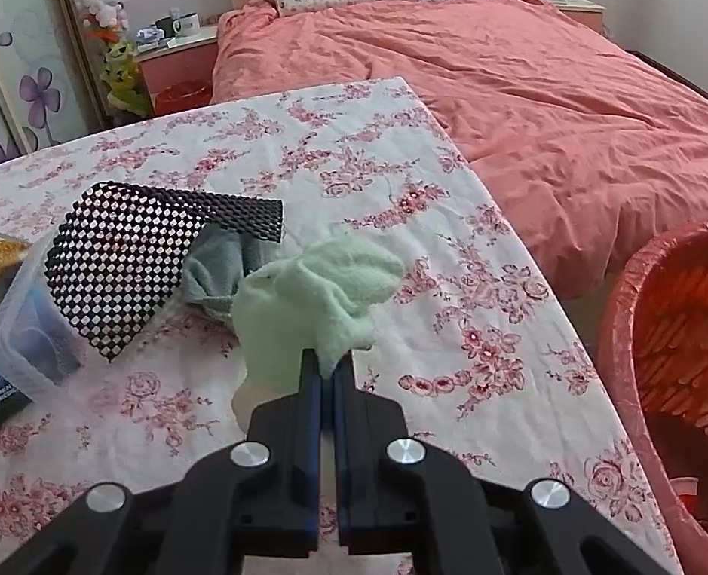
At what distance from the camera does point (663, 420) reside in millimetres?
389

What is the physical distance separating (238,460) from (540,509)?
5.2 cm

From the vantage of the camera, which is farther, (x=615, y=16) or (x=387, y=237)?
(x=615, y=16)

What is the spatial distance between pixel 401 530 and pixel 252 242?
7.58 inches

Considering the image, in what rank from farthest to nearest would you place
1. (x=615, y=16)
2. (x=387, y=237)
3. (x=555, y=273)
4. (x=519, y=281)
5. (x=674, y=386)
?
(x=615, y=16) → (x=555, y=273) → (x=674, y=386) → (x=387, y=237) → (x=519, y=281)

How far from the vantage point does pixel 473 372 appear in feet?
0.666

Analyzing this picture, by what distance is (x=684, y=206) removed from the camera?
654mm

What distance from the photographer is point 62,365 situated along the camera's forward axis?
207mm

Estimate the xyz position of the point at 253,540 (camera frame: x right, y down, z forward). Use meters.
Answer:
(-0.016, 0.041, 0.066)

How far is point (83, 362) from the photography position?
0.219 m

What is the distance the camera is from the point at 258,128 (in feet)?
1.295

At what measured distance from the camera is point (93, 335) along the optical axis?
0.688 ft

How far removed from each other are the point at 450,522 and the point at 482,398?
0.135 metres

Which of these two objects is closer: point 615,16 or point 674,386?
point 674,386

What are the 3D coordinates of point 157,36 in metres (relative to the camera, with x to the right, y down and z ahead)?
(-0.903, -1.152, 1.776)

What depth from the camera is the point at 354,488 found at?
7.6 centimetres

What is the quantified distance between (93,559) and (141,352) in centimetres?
18.9

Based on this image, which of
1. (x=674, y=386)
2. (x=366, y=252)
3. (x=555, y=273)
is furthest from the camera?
(x=555, y=273)

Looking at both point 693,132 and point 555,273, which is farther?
point 693,132

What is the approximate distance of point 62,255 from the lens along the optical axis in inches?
7.29

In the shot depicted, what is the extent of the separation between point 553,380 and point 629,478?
0.059 m

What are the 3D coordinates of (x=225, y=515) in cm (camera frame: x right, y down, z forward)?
(-1.9, 3.5, 6.3)

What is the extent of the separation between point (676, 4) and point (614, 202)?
257.0 cm
